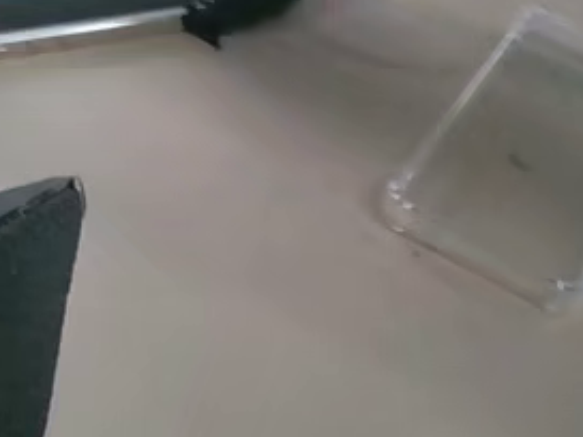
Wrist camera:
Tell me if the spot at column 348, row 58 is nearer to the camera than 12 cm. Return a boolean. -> false
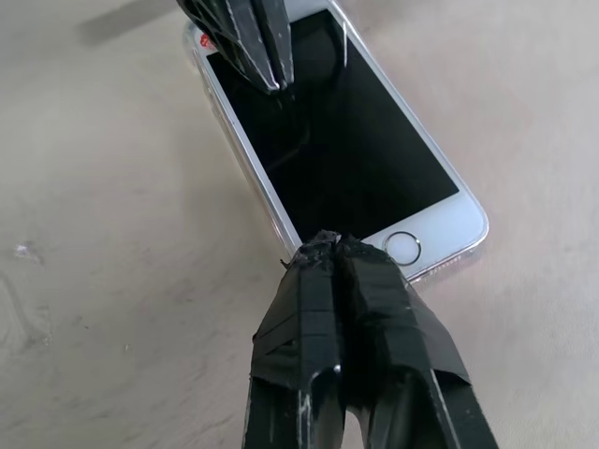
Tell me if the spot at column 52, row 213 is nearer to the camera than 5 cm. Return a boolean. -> false
